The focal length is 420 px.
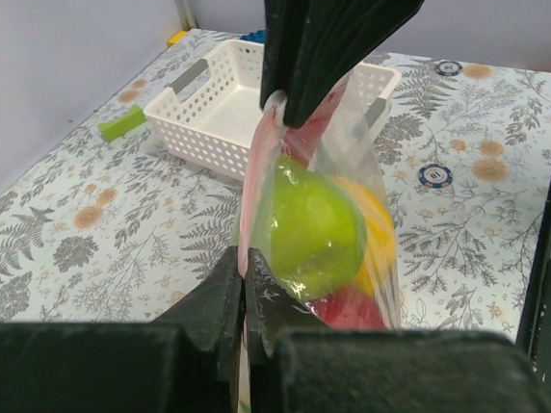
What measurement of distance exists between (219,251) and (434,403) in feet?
1.56

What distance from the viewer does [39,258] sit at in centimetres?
52.9

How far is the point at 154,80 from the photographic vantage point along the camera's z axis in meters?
0.78

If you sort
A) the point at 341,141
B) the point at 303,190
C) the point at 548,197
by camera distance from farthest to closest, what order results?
the point at 548,197 > the point at 341,141 > the point at 303,190

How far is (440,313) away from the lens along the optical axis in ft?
1.37

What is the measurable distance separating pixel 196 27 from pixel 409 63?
0.48m

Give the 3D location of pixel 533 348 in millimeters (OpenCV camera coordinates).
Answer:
(232, 128, 386)

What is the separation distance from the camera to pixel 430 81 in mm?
658

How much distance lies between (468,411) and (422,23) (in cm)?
78.6

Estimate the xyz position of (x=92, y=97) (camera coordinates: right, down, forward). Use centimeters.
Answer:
(-34.5, -20.6, 75.8)

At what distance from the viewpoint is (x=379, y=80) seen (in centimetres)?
56.9

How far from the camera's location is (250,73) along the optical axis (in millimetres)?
692

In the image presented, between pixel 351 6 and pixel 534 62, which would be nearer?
pixel 351 6

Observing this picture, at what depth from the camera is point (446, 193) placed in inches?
20.15

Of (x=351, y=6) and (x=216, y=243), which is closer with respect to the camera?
(x=351, y=6)

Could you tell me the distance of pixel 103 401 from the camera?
29 mm

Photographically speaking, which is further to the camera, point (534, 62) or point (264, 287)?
point (534, 62)

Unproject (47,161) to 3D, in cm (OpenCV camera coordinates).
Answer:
(-38.0, -7.5, 66.4)

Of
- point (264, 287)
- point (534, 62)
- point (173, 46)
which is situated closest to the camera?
point (264, 287)

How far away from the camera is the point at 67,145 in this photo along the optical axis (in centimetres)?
68.2

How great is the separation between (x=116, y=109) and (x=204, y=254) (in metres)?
0.39

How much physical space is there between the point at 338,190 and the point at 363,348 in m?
0.18

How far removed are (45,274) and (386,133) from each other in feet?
1.63
